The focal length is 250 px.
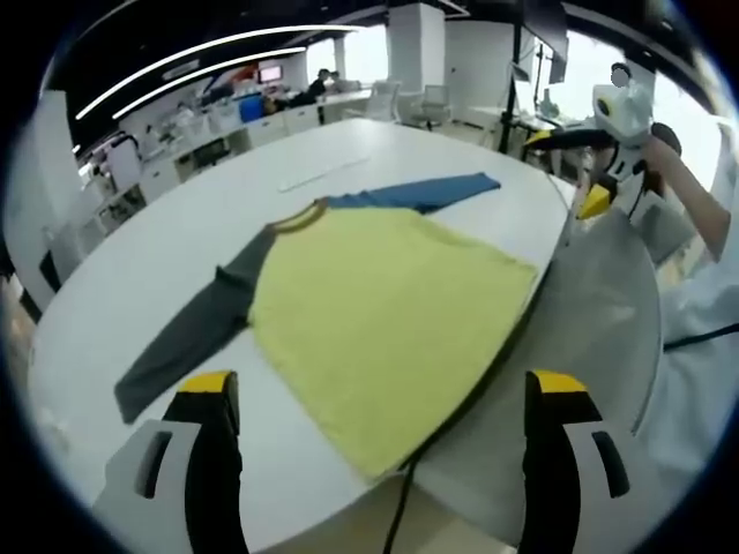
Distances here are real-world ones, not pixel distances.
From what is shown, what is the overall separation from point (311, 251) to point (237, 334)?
17.8 centimetres

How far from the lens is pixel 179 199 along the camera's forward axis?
640mm

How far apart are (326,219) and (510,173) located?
22.57 inches

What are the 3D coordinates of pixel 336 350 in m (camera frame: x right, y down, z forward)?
(-0.049, 0.090, 0.267)

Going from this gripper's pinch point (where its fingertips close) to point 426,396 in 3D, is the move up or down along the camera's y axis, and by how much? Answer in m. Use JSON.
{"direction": "down", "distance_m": 0.079}

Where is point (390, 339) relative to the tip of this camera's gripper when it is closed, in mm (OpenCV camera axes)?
(16, 29, 152)

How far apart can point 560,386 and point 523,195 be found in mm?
595

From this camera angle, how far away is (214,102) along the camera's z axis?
3.515 metres

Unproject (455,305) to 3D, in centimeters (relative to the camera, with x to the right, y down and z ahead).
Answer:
(9.9, 4.4, 30.8)

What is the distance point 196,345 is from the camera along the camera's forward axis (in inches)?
10.29

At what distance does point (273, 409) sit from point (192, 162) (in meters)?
3.455

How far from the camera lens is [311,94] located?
213.7cm

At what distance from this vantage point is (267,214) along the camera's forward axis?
49.1 cm

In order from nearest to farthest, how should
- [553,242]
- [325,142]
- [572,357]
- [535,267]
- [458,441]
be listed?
[458,441]
[572,357]
[535,267]
[553,242]
[325,142]

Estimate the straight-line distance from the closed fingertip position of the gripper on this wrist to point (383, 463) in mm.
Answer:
140

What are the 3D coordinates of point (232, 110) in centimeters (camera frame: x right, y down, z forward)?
(-141.4, -155.2, 165.8)

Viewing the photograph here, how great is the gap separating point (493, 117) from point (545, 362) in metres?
2.289

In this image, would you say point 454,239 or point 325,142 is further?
point 325,142

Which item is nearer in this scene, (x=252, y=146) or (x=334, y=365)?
(x=334, y=365)

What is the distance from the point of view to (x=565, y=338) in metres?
0.260

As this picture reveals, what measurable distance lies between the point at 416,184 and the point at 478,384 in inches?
17.94

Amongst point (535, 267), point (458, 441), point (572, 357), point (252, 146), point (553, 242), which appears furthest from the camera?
point (252, 146)

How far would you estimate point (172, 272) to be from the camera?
0.369m

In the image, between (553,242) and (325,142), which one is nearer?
(553,242)

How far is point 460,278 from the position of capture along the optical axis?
1.113 ft

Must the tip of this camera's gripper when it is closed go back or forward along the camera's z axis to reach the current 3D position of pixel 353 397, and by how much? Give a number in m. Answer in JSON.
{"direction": "forward", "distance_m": 0.103}

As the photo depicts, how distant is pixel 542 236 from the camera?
0.412m
